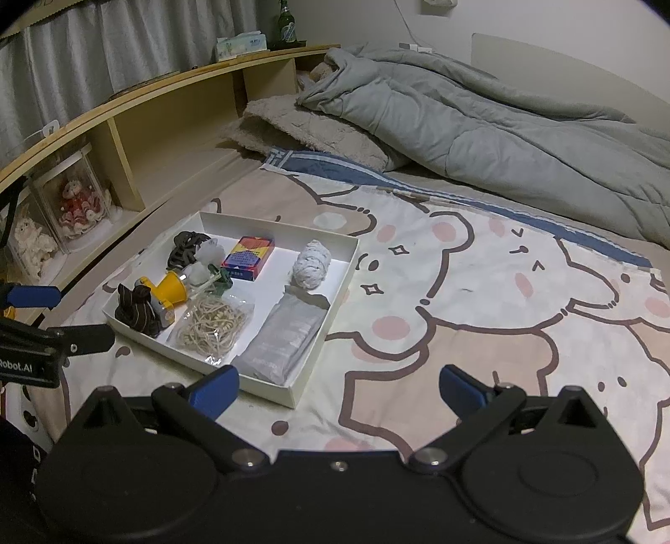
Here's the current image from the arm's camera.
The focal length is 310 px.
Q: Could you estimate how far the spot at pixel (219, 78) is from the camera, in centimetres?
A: The distance between the lens and the spot at pixel (219, 78) is 89.5 cm.
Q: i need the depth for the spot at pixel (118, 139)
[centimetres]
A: From where the picture was taken, the spot at pixel (118, 139) is about 49.2 cm away.
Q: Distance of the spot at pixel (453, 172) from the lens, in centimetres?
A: The image puts the spot at pixel (453, 172) at a depth of 68.8 cm.
